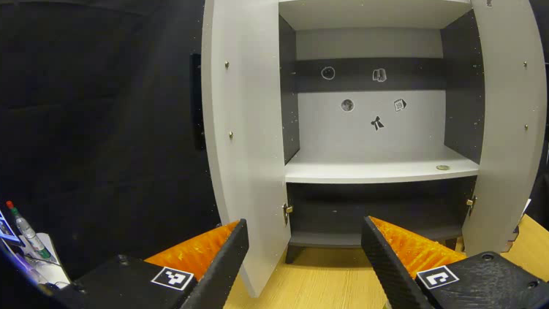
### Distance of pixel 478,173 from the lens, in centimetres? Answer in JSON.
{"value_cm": 39.1}

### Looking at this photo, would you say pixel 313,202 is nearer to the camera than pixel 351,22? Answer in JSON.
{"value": false}

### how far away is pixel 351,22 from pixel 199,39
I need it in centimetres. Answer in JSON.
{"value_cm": 70.6}

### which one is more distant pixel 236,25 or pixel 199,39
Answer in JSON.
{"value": "pixel 199,39"}

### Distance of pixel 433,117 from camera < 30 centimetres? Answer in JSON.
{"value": false}

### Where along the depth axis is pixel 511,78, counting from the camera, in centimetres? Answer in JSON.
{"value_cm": 23.0}

